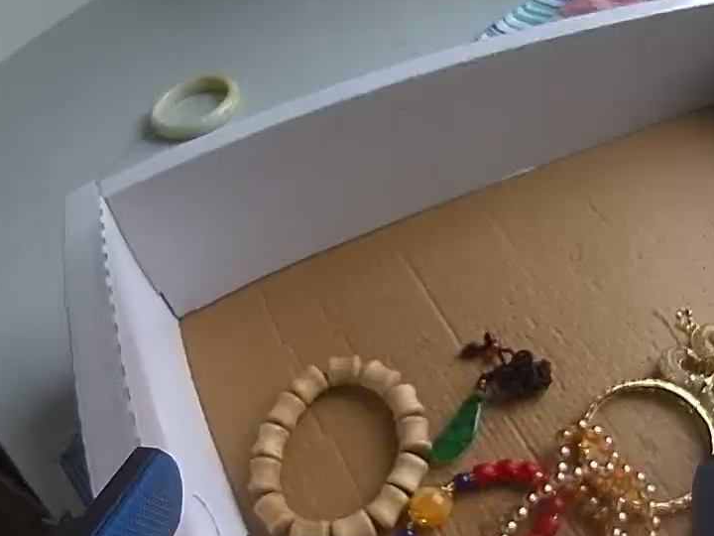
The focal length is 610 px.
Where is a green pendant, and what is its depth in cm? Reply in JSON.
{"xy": [457, 437], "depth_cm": 26.3}
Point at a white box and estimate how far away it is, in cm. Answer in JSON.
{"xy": [160, 239], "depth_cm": 27.7}
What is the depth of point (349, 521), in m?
0.235
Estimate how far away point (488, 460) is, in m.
0.260
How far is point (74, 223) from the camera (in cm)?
23.2
